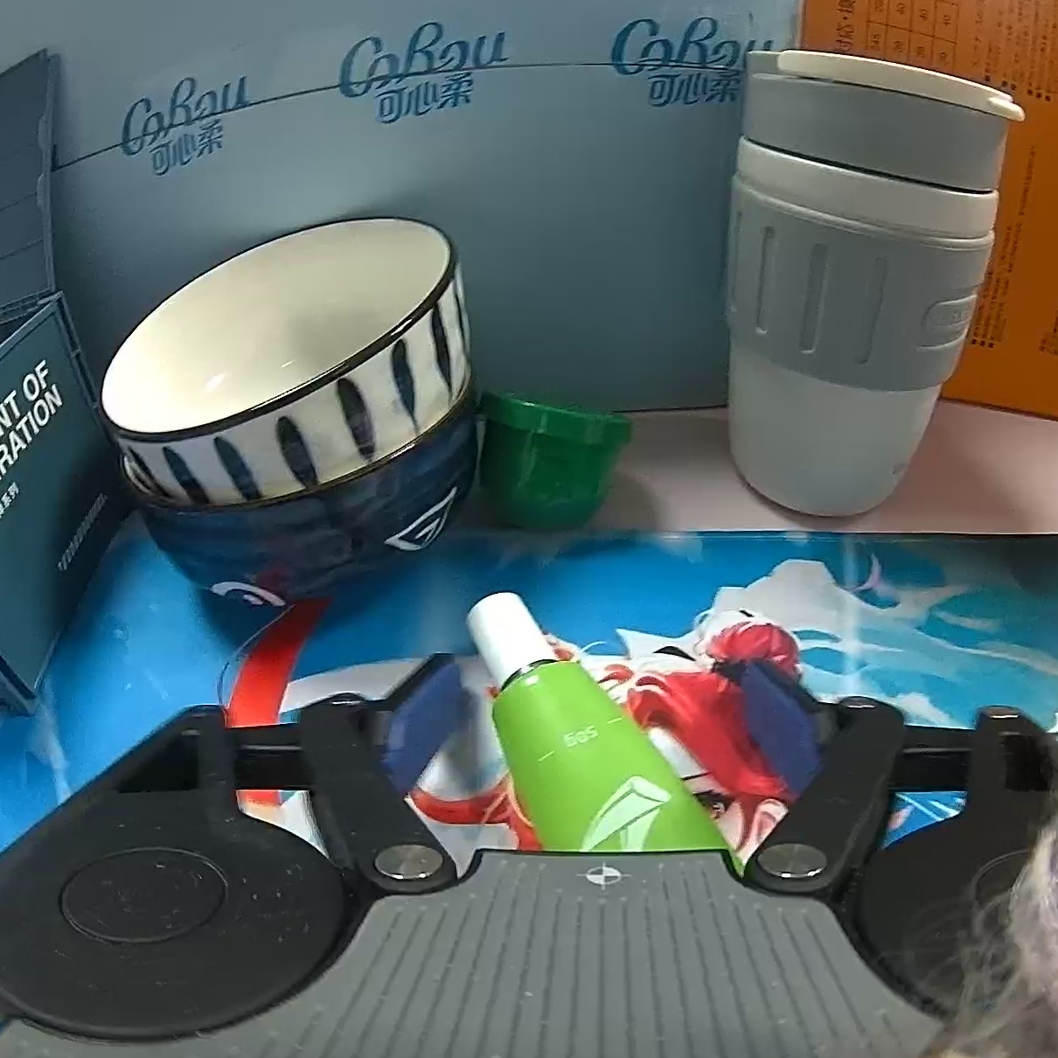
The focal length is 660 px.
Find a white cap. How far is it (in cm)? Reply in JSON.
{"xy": [512, 638], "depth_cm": 14.7}
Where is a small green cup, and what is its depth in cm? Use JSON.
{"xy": [549, 459], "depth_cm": 18.4}
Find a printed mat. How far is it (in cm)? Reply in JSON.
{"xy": [885, 618], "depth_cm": 17.7}
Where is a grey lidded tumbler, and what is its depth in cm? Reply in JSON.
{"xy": [859, 284], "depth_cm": 15.2}
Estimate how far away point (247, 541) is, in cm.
14.0
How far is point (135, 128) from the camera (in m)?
0.152
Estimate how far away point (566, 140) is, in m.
0.183
